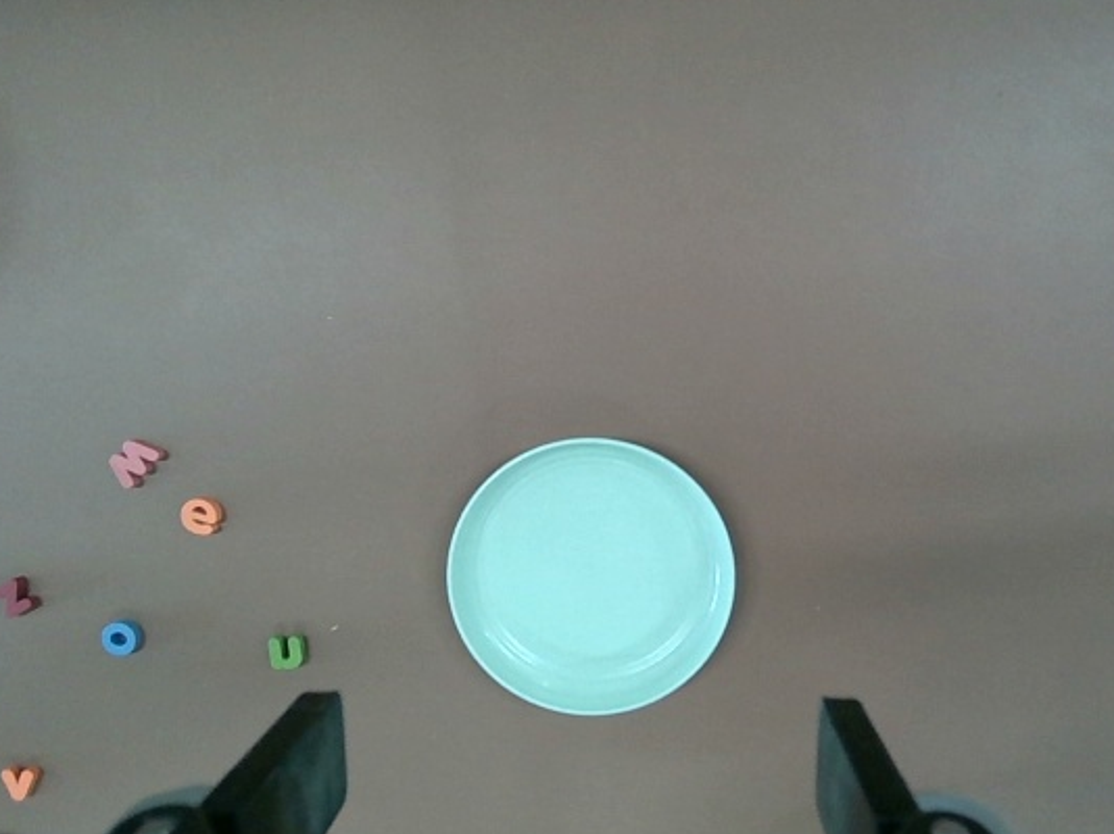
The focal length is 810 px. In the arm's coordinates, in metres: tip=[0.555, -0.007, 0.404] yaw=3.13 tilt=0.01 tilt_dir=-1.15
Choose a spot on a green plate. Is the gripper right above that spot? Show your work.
Green plate: pixel (589, 574)
Spot straight below the gripper: (623, 450)
Gap right in the image ≈ -0.026 m
Gap up in the image ≈ -0.090 m
Image right, in the arm's axes = (cos(yaw), sin(yaw)) = (cos(3.13), sin(3.13)) = (-1.000, 0.012)
Image up, in the arm's axes = (-sin(yaw), cos(yaw)) = (-0.012, -1.000)
Move = gap right × image right + gap up × image up = -0.026 × (-1.000, 0.012) + (-0.090) × (-0.012, -1.000) = (0.027, 0.090) m
Target = tip + move = (0.555, -0.007) + (0.027, 0.090) = (0.582, 0.083) m
Length of the move = √(0.027² + 0.090²) = 0.094 m
Lined up (within 0.02 m)? 0.094 ≥ 0.02, so no
